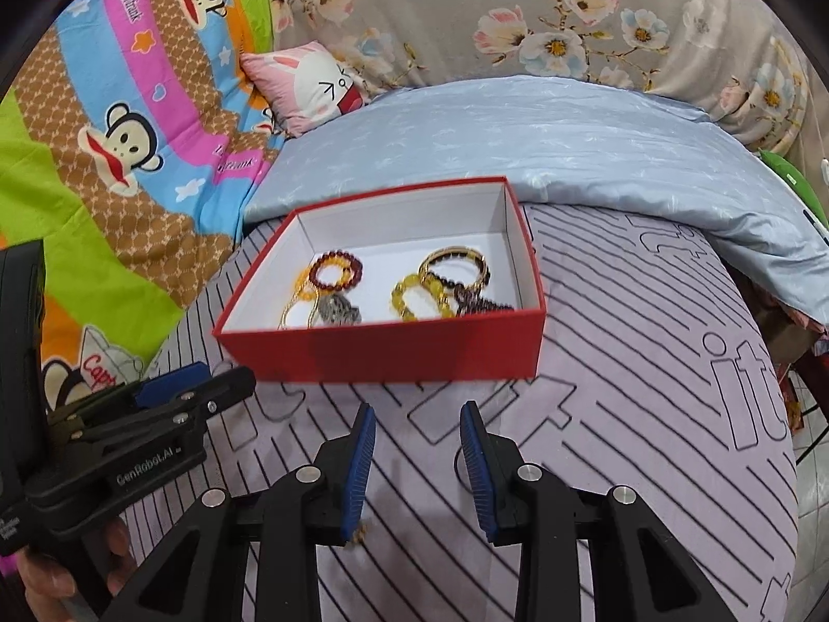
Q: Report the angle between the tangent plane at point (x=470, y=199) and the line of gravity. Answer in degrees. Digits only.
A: 5
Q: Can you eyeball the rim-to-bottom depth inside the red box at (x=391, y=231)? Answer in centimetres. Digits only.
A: 6
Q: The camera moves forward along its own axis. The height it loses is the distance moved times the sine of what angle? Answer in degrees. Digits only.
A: 45
